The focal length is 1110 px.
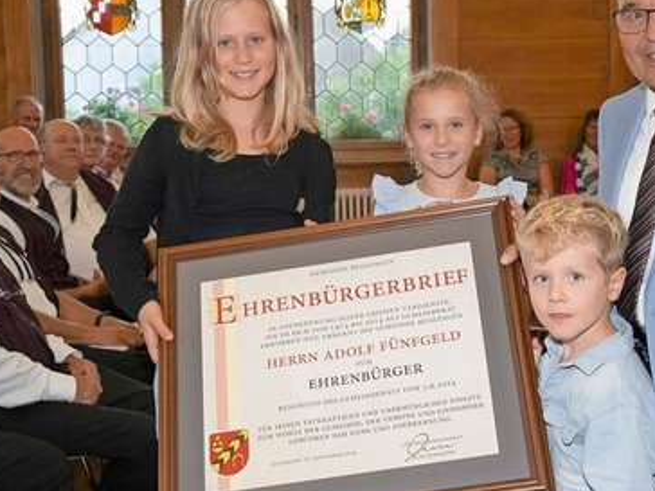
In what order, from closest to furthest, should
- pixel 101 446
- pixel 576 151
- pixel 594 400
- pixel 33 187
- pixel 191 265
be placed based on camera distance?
pixel 594 400
pixel 191 265
pixel 101 446
pixel 33 187
pixel 576 151

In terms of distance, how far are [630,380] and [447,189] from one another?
863 mm

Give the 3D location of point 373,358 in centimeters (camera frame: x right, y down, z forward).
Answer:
(8, 19, 189)

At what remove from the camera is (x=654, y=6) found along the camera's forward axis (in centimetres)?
180

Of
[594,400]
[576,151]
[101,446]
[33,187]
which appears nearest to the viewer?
[594,400]

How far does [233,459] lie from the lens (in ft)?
6.14

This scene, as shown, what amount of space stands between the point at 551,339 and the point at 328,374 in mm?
415

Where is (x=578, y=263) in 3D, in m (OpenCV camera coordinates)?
(0.40, 0.03, 1.74)

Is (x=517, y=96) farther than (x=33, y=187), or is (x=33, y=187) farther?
(x=517, y=96)

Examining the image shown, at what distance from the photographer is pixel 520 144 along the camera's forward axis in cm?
837

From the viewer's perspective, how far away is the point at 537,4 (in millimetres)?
8599

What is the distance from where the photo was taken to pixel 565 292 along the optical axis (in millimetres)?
1743

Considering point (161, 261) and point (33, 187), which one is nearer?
point (161, 261)

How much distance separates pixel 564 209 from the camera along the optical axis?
1.75 m

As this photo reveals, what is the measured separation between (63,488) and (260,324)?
56.2 inches

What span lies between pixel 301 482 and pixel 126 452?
1735 mm

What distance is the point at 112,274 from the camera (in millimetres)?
2231

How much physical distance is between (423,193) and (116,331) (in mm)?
2236

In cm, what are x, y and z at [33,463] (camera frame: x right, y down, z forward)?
(-79, 59, 308)

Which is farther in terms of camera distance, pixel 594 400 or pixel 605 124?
pixel 605 124

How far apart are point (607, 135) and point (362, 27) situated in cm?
689

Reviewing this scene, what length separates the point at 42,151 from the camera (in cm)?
578

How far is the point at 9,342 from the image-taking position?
11.3 feet
